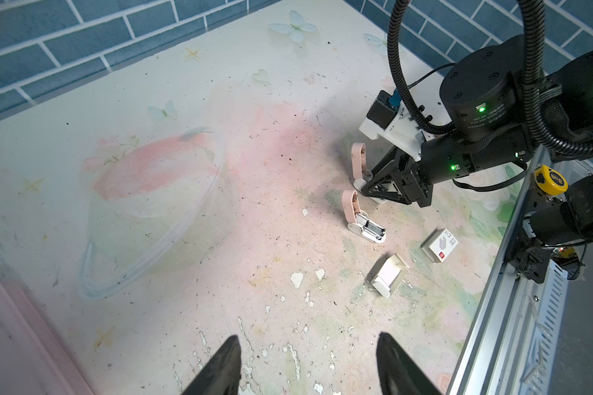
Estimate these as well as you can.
Query: Seen in this image, does the cream-white tray at (388, 275) lie left or right of the gripper?
Result: Right.
Query: Which lateral direction should the end effector move to get clear of the red square?
Result: Left.
